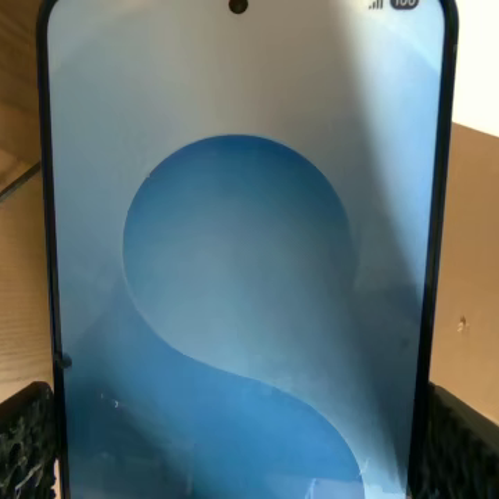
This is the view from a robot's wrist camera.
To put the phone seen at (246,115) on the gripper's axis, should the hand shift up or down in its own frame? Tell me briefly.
Shift up.
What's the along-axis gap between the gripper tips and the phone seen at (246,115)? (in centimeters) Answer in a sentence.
Along the tool axis, the phone seen at (246,115) sits beyond the tool tip by 1.5 cm.
